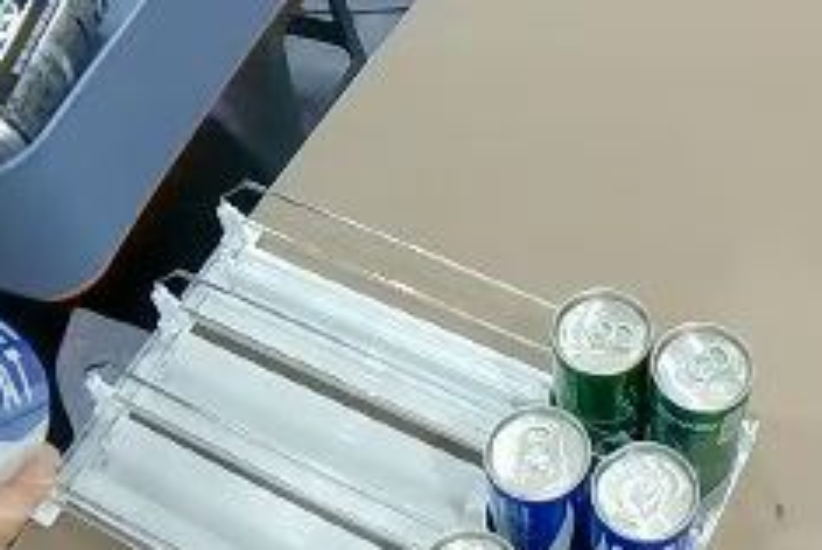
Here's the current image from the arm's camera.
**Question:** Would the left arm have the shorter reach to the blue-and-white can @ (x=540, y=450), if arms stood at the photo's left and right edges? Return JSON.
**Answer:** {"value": "no"}

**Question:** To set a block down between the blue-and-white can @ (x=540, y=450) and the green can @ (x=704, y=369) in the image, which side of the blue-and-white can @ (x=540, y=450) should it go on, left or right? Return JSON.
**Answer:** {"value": "right"}

